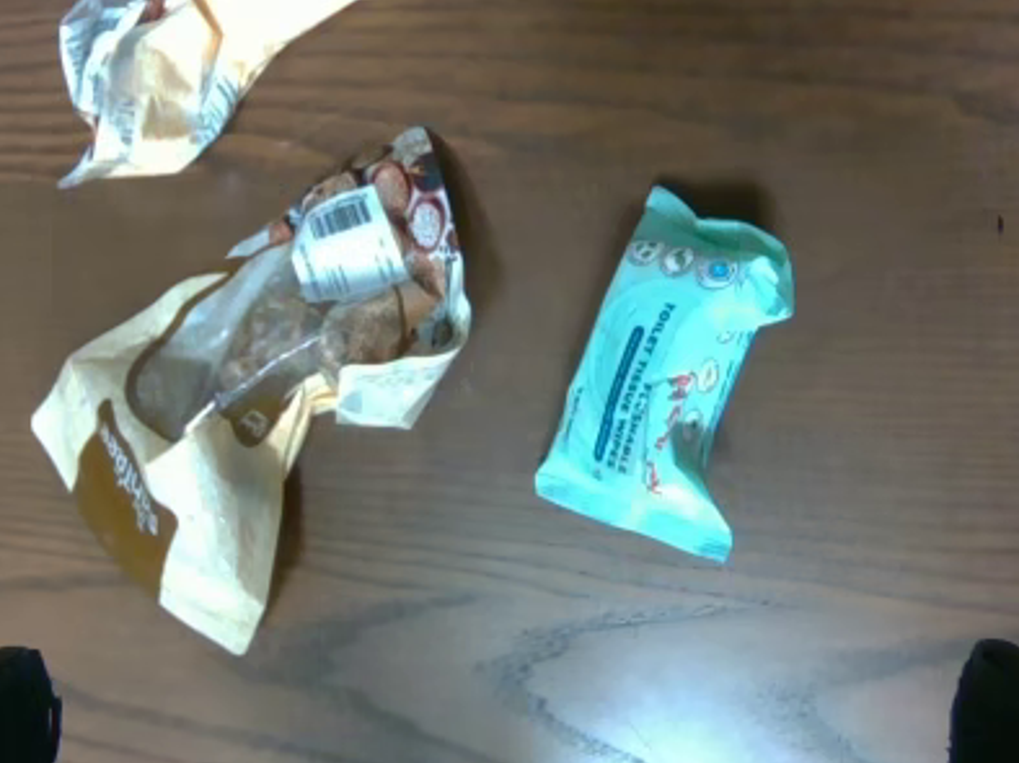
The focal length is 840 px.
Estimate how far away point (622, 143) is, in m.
0.33
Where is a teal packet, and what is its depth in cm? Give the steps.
Pixel: (699, 288)
Opposite edges: (626, 528), (744, 224)
Size in pixels = sqrt((744 - 626)^2 + (528 - 224)^2) = 326 px
True size: about 11.3 cm
Distance = focal length * true size / size in pixels = 840 * 11.3 / 326 = 29.1 cm
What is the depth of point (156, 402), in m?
0.33
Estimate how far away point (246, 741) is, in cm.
37.4
